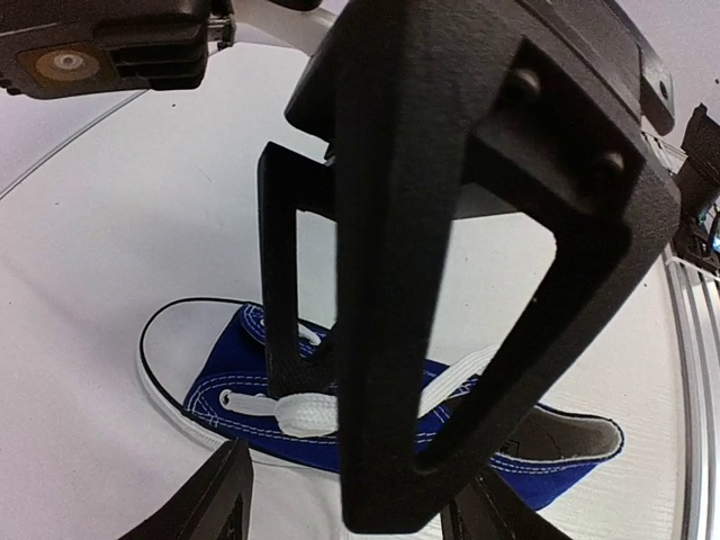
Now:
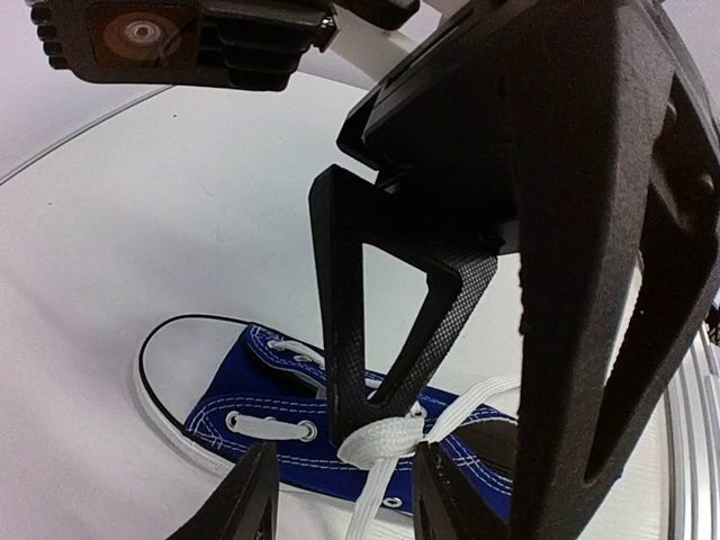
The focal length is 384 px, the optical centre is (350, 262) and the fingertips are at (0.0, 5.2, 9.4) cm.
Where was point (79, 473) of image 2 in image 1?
[92, 455]
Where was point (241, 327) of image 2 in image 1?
[235, 307]
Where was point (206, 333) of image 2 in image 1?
[201, 315]
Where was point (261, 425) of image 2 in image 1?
[252, 402]
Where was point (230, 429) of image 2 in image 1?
[223, 407]
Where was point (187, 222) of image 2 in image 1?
[186, 208]
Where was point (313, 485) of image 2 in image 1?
[307, 460]
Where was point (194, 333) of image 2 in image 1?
[189, 316]
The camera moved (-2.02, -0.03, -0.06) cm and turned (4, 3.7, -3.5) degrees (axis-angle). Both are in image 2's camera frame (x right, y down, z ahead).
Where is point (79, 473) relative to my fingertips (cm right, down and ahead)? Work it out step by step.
In image 1: (92, 455)
Lens distortion: large, but it mostly cancels out here
Corrected for the turn = (92, 455) rotated by (-4, -3.7, 3.5) degrees = (30, 482)
Disparity in x = 30 - 79 = -49 px
Pixels from centre = 30 - 350 = -320 px
Depth = (focal length * move right - pixels from centre * move ahead) / disparity = (384 * (-2.02) - (-320) * (-0.06)) / (-49) = (-775.68 - 19.2) / (-49) = -794.88 / (-49) = 16.2 cm
Right of the camera ~ -15.9 cm
Down from the camera ~ 12.3 cm
From the fingertips = (right, down, depth) - fingertips = (-15.9, 12.3, 16.2) - (0.0, 5.2, 9.4) = (-15.9, 7.1, 6.8) cm
Between the fingers? no
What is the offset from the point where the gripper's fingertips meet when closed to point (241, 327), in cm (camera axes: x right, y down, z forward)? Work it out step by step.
In image 1: (235, 307)
Lens distortion: small
Corrected for the turn = (235, 307) rotated by (-4, -3.7, 3.5) degrees = (203, 328)
Disparity in x = 203 - 241 = -38 px
Pixels from centre = 203 - 350 = -147 px
Depth = (focal length * move right - pixels from centre * move ahead) / disparity = (384 * (-2.02) - (-147) * (-0.06)) / (-38) = (-775.68 - 8.82) / (-38) = -784.5 / (-38) = 20.6 cm
Right of the camera ~ -6.1 cm
Down from the camera ~ 3.6 cm
From the fingertips = (right, down, depth) - fingertips = (-6.1, 3.6, 20.6) - (0.0, 5.2, 9.4) = (-6.1, -1.6, 11.2) cm
Between the fingers? no
